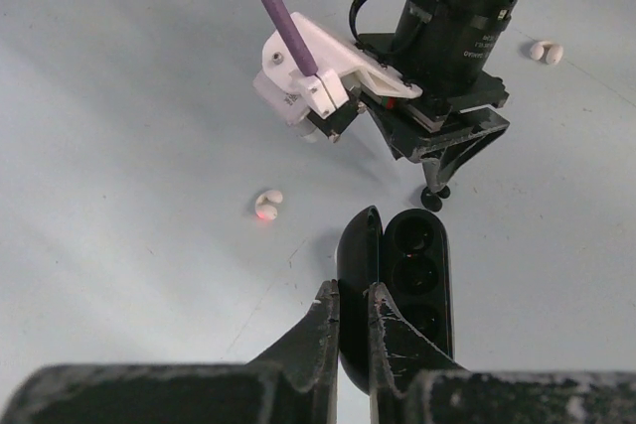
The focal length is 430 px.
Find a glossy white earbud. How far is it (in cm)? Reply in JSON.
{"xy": [554, 49], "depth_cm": 38.2}
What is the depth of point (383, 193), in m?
0.38
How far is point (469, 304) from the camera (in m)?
0.37
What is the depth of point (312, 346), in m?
0.09
